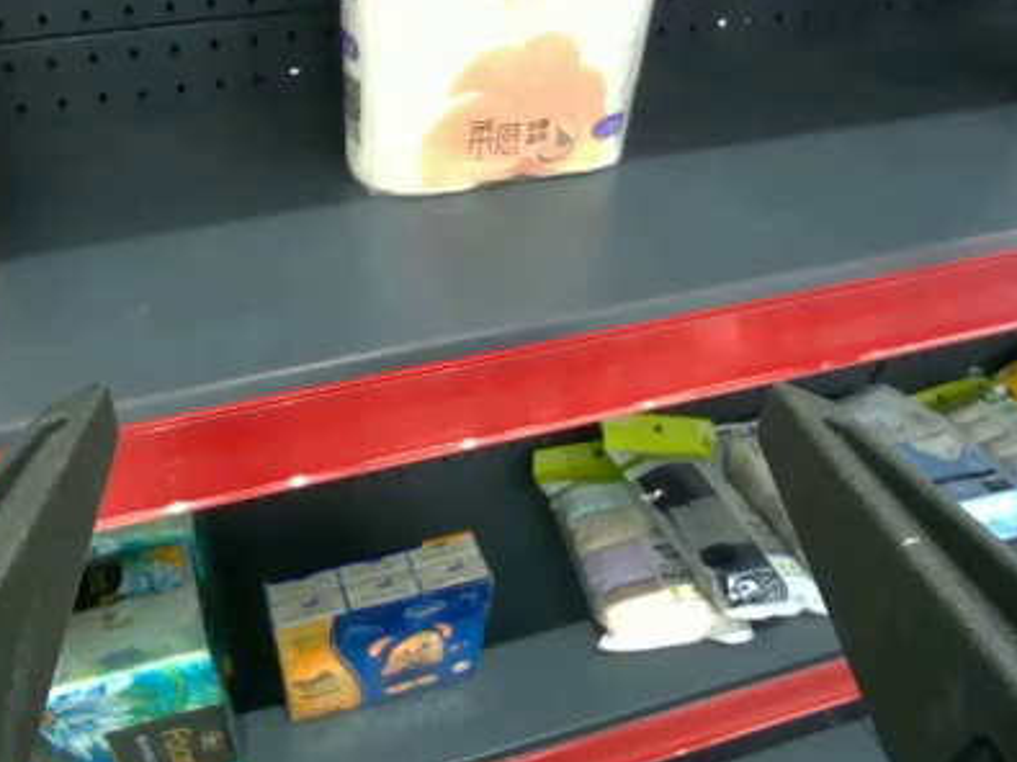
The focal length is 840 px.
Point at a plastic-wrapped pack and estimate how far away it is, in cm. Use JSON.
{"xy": [652, 608], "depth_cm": 71.8}
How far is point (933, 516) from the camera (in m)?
0.103
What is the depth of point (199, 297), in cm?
38.8
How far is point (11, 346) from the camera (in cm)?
36.4
